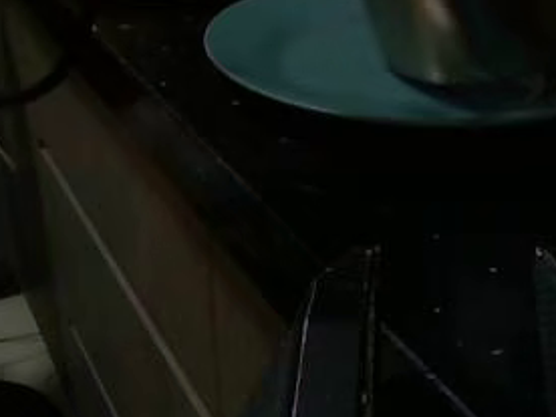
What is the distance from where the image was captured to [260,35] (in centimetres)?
45.4

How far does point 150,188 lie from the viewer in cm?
56.3

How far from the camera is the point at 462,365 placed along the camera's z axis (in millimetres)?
237

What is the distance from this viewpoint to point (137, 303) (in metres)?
0.67

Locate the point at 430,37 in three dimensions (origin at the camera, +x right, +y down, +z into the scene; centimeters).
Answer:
(6.4, -7.2, 33.3)

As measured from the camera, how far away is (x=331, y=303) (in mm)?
92

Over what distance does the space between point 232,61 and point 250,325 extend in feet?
0.45

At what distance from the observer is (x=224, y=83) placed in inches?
16.31

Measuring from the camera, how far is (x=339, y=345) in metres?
0.09

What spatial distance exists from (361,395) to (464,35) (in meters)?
0.27

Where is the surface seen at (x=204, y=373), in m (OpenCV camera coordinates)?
(-0.046, 0.106, 0.544)

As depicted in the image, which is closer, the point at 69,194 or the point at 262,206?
the point at 262,206

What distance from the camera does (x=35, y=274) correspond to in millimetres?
1223

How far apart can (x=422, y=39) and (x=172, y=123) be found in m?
0.12

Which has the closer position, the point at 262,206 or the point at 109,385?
the point at 262,206

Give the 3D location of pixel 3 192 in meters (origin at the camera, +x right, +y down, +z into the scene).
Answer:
(-0.394, -0.026, 1.246)

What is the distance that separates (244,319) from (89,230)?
0.38 m

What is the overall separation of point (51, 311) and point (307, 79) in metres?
0.84

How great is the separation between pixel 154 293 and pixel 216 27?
0.791ft

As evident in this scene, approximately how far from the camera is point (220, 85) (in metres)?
0.41
